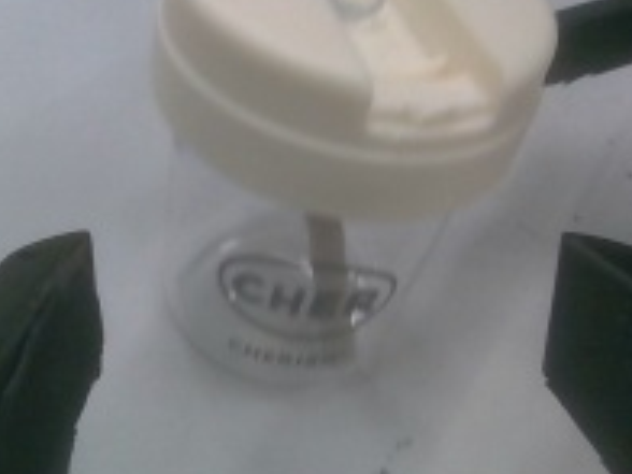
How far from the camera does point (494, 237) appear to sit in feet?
0.891

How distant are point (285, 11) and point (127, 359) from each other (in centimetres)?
11.7

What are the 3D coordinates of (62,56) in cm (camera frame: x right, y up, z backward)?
(-10.8, 7.7, -28.8)

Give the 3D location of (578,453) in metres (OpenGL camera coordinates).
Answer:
(0.078, -0.065, -0.217)

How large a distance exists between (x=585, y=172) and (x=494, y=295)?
0.309ft

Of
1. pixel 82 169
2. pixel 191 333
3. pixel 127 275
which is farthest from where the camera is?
pixel 82 169

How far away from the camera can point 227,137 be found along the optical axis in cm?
13.2

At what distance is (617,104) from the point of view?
35.4cm

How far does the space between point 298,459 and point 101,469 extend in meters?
0.053

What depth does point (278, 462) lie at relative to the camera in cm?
19.1

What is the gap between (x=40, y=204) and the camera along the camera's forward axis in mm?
232

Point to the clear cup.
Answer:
[304,285]

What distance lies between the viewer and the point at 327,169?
12.9 cm

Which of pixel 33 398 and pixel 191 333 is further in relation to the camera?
pixel 191 333

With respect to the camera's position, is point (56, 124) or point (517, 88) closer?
point (517, 88)

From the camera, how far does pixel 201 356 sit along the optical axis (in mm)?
206

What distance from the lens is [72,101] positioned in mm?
270

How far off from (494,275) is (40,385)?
0.673 feet
